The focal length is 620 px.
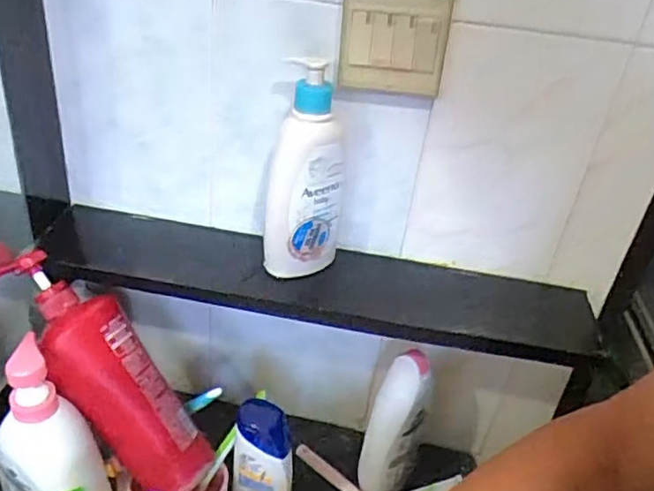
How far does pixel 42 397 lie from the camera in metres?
0.508

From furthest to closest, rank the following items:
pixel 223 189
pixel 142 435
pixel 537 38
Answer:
1. pixel 223 189
2. pixel 142 435
3. pixel 537 38

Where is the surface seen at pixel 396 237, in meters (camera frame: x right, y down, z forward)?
(0.069, -0.007, 0.625)

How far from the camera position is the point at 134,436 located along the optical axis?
0.561 m

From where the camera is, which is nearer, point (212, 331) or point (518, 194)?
point (518, 194)

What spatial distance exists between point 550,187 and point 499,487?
27.5 cm

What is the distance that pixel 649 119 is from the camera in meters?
0.520

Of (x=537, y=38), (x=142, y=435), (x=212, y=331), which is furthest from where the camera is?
(x=212, y=331)

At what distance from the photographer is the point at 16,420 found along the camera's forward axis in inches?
19.91

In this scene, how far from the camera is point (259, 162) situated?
0.605 metres

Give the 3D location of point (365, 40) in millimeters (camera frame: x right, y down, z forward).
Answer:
(32, -169, 518)

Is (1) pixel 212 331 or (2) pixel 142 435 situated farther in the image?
(1) pixel 212 331

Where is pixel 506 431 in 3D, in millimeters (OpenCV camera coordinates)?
(211, 219, 746)

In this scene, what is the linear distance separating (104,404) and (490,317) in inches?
14.66

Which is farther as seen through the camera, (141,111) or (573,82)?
(141,111)

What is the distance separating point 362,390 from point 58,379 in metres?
0.354

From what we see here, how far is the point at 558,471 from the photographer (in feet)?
1.346

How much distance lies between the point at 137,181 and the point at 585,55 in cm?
42.7

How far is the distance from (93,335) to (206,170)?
0.627ft

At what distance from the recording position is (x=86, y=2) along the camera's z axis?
0.533m

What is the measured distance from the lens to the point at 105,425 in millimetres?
561

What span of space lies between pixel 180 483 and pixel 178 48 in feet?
1.313

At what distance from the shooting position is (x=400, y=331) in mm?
560
